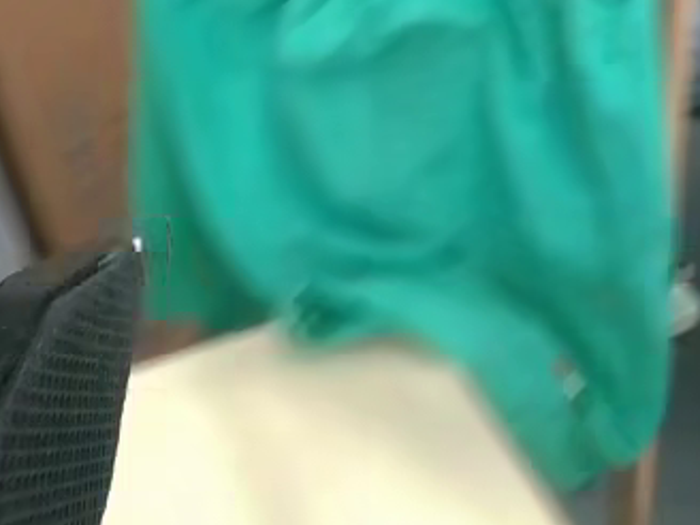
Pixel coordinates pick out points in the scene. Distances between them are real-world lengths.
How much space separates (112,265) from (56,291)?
0.041 ft

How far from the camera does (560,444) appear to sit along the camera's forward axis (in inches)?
17.75

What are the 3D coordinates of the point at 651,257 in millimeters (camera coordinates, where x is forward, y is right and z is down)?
(411, 149, -3)

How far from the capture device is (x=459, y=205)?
459 millimetres

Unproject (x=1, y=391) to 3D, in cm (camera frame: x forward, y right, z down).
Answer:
(6.9, -2.8, 1.0)

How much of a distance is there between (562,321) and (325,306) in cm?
13.3

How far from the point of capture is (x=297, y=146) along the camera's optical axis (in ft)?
1.563

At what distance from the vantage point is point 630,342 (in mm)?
433

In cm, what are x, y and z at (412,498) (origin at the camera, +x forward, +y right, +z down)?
(32.9, 2.4, 9.0)

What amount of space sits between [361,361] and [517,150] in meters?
0.131

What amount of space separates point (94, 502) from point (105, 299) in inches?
0.81

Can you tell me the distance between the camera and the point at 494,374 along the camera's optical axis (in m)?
0.405

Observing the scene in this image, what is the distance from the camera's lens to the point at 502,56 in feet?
1.352

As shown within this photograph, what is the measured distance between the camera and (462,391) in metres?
0.370

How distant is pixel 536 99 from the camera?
1.357 feet

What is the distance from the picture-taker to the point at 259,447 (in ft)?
1.193
